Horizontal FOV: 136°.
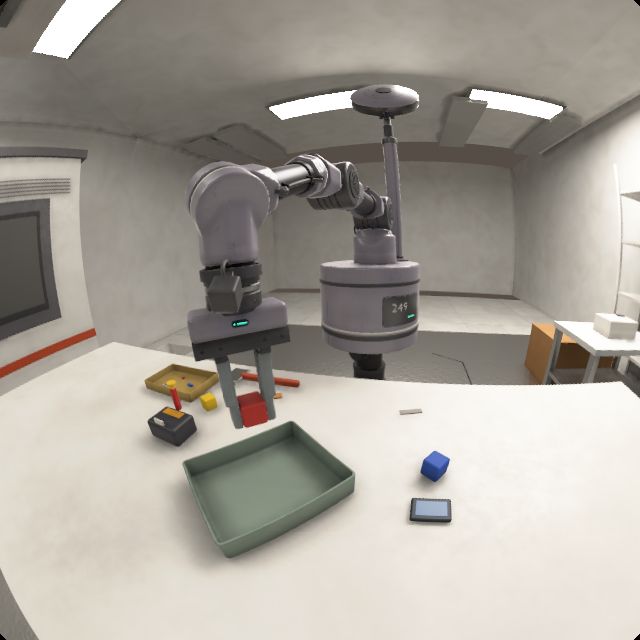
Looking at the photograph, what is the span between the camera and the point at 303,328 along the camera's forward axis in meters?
3.681

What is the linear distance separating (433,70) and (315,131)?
88.24 inches

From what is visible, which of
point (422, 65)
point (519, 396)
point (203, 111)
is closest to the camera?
point (519, 396)

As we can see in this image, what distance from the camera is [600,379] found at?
1.182 m

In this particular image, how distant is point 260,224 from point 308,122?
400.1cm

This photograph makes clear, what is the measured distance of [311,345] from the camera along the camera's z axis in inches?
120.48

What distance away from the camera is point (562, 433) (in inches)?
14.61

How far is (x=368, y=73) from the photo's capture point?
1.915m

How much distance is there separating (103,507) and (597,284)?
4.486 meters

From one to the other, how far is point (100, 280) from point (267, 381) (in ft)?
11.297

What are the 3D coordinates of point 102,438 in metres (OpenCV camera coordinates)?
(-0.499, 0.272, 0.435)

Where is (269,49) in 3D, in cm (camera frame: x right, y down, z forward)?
(-43.8, -234.5, 146.9)

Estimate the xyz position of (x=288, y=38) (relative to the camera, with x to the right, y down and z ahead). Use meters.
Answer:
(-0.259, -2.317, 1.341)

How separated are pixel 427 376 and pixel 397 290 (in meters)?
1.705

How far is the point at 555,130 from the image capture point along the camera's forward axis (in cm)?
196.6

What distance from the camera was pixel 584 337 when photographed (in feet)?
3.537

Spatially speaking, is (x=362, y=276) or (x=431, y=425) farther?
(x=362, y=276)

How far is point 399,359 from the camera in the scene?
2.567 m

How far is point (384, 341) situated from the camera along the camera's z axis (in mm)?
787

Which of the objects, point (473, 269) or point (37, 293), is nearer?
point (37, 293)

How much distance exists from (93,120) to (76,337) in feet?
8.277

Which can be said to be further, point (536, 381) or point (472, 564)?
point (536, 381)

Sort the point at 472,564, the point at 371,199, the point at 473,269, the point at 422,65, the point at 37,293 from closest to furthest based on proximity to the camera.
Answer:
1. the point at 472,564
2. the point at 371,199
3. the point at 37,293
4. the point at 422,65
5. the point at 473,269
